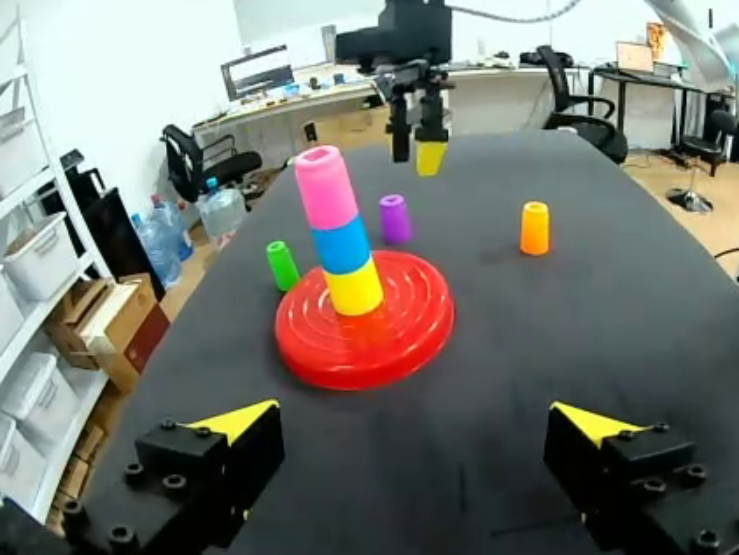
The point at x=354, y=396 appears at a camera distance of 291mm.
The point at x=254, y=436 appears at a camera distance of 94mm.
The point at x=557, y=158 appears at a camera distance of 664mm.
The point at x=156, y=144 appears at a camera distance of 2382mm.
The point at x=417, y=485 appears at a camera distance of 213mm.
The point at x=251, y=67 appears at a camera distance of 2719mm.
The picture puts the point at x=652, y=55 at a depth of 2095mm.
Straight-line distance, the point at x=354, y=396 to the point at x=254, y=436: 205mm.
